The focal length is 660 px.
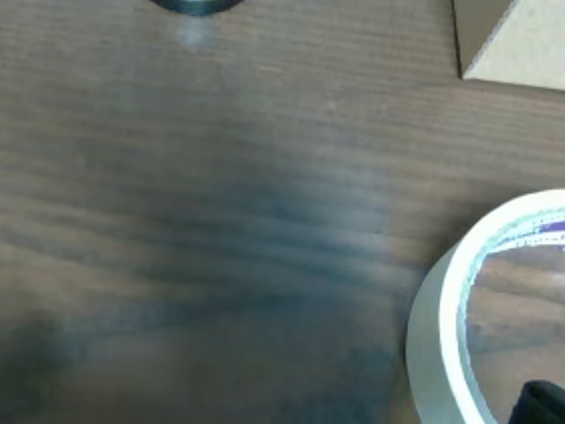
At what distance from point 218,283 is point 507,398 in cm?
8.4

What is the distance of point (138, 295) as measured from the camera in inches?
7.10

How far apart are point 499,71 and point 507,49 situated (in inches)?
0.47

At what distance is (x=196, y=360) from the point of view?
0.18 m

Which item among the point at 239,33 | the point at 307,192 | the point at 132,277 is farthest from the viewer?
the point at 239,33

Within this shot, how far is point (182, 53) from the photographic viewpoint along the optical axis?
0.22 m

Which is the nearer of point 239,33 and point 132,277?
point 132,277

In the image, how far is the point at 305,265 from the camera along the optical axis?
7.61 inches

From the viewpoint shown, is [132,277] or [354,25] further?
[354,25]

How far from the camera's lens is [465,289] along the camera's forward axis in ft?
0.56

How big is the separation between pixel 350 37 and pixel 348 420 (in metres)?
0.13

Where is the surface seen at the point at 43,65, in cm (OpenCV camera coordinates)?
(-7.9, -4.8, 20.6)

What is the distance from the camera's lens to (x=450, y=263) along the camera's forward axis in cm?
17.2

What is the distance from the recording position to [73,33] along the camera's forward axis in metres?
0.21

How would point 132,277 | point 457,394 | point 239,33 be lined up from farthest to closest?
point 239,33
point 132,277
point 457,394

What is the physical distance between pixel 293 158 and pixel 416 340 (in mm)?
66

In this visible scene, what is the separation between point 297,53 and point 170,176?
65mm

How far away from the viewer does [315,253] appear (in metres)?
0.20

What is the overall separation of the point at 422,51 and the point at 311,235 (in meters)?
0.08

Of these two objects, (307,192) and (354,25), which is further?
(354,25)

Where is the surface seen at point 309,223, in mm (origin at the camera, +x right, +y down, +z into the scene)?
(7, 3, 199)

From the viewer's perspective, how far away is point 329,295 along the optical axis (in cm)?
19.1

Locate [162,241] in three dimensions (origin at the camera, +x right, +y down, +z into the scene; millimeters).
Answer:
(-35, 8, 188)
